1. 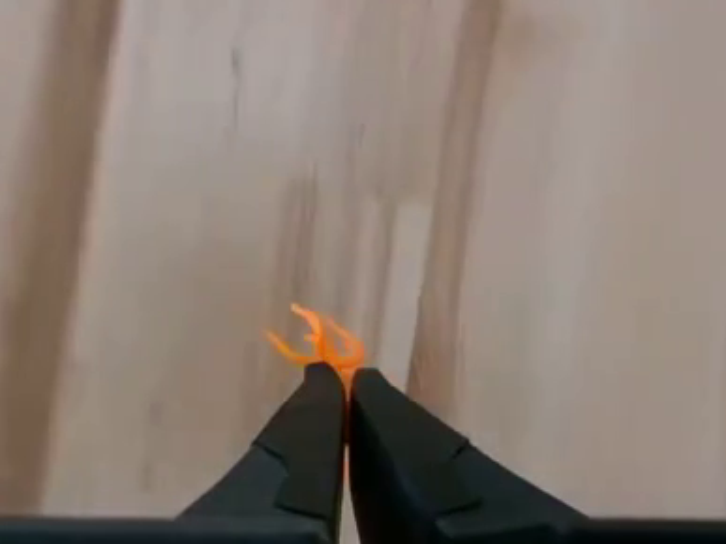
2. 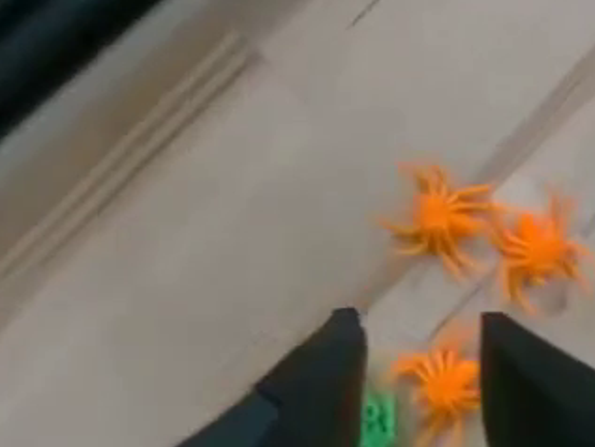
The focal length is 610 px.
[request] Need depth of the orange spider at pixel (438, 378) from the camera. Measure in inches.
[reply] 5.7 inches
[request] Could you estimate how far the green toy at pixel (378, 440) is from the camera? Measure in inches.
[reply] 5.6 inches
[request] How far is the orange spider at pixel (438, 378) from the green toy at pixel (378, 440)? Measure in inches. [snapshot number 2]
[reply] 0.8 inches
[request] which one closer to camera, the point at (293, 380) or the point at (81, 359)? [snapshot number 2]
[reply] the point at (293, 380)
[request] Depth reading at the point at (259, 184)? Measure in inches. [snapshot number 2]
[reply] 5.9 inches
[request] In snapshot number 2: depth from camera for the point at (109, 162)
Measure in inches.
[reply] 6.0 inches
